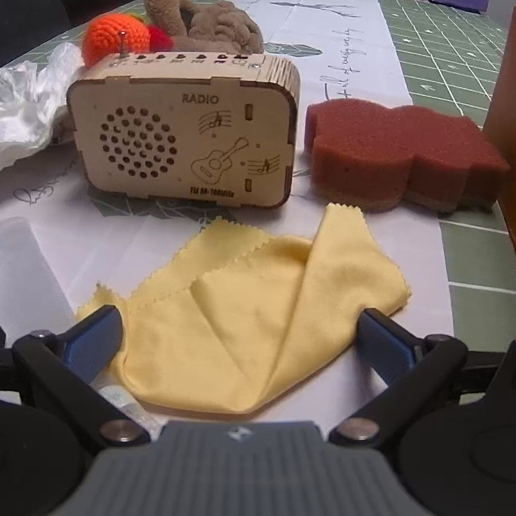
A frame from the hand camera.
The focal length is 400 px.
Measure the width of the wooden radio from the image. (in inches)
The wooden radio: about 3.0 inches.
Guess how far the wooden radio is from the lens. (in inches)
Maybe 7.2 inches.
